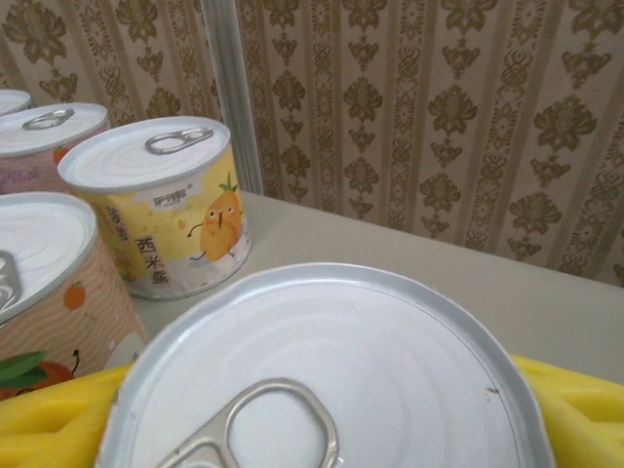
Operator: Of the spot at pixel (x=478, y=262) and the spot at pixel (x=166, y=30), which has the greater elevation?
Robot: spot at pixel (x=166, y=30)
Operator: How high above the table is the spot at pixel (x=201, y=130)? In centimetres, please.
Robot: 6.0
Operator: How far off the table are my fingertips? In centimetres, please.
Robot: 4.6
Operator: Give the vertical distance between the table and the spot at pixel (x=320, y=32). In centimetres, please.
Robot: 2.5
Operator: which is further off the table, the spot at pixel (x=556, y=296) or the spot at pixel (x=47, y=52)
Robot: spot at pixel (x=47, y=52)
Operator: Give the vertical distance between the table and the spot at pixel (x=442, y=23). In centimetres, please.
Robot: 4.2
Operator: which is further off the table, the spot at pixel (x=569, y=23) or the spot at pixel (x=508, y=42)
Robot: spot at pixel (x=569, y=23)
